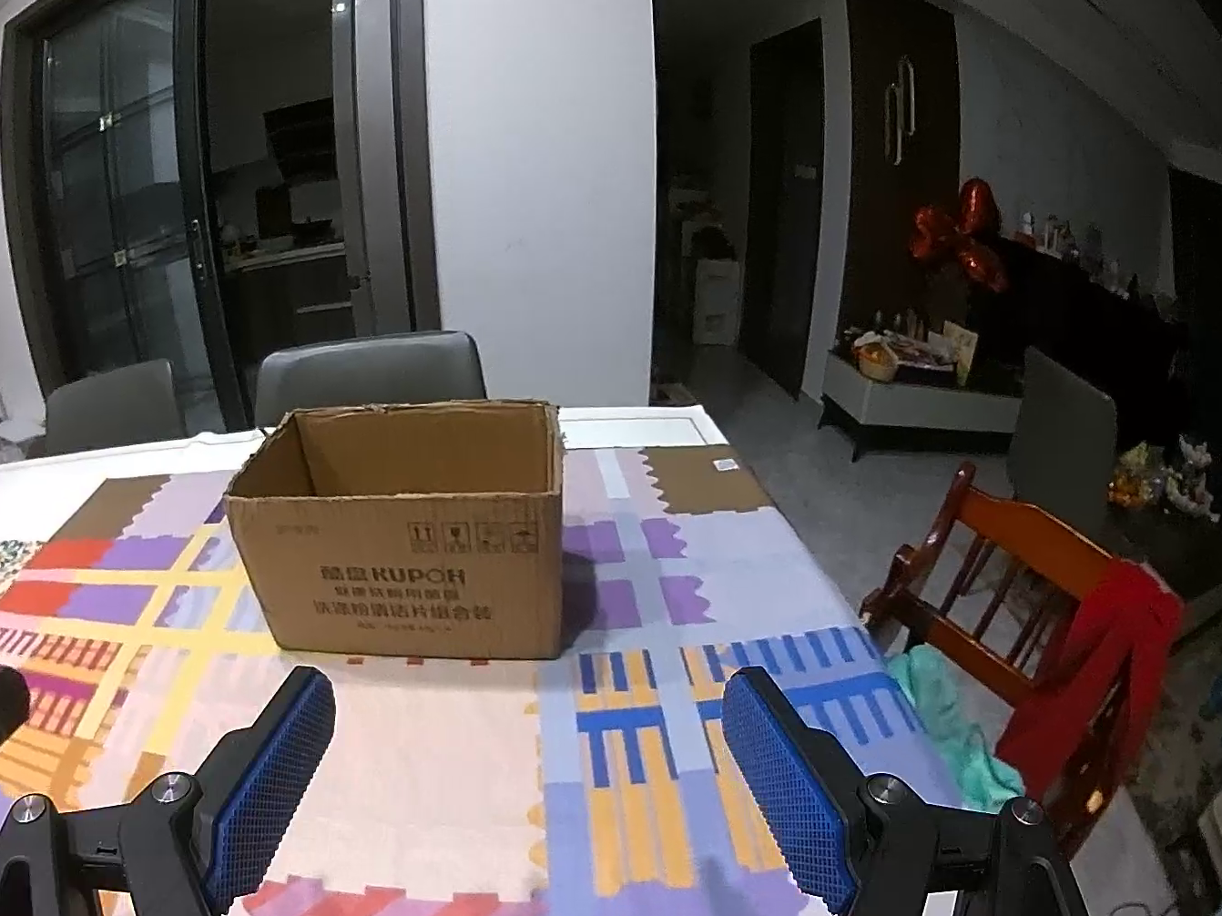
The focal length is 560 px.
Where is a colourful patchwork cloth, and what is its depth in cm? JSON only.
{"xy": [527, 863], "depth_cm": 28.4}
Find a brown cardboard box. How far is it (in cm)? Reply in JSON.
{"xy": [385, 530], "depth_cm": 35.2}
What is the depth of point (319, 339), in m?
3.368
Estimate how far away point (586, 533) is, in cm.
56.1
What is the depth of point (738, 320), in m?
3.428
